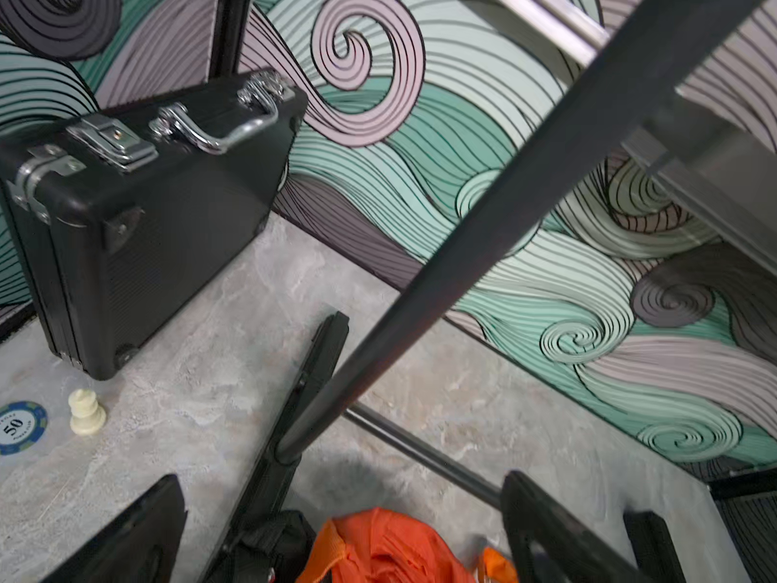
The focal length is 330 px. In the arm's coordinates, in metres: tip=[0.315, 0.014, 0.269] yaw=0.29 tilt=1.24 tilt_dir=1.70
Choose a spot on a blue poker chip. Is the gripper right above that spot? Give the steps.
Blue poker chip: pixel (12, 428)
Where the gripper would land: (218, 563)
Offset right in the picture ~ -0.183 m
Offset up in the picture ~ 0.081 m
Picture right, in the arm's axes = (cos(yaw), sin(yaw)) = (cos(0.29), sin(0.29)) = (0.958, 0.286)
Picture up, in the arm's axes = (-sin(yaw), cos(yaw)) = (-0.286, 0.958)
Move = offset right * picture right + offset up * picture up = -0.183 * (0.958, 0.286) + 0.081 * (-0.286, 0.958) = (-0.198, 0.025) m
New position = tip + move = (0.315, 0.014) + (-0.198, 0.025) = (0.117, 0.039) m
Distance to move = sqrt((-0.198)**2 + 0.025**2) = 0.200 m
Lined up (within 0.02 m)? 0.200 >= 0.02, so no
